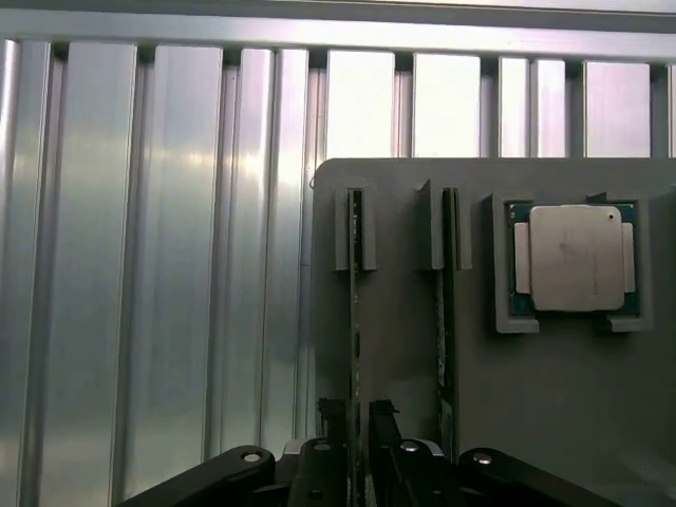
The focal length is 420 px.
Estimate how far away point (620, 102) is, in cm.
19.1
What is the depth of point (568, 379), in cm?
17.7
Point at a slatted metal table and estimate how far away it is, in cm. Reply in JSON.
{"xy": [160, 265], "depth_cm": 18.4}
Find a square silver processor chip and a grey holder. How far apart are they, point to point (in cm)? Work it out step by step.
Square silver processor chip: at (576, 259), depth ~ 16.6 cm
Grey holder: at (407, 349), depth ~ 17.7 cm
Gap in the image plane ~ 7.7 cm
Depth gap = 17.7 - 16.6 = 1.1 cm
Total distance = sqrt(gap in the image plane**2 + depth gap**2) = sqrt(7.7**2 + 1.1**2) = 7.8 cm
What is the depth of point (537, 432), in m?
0.18
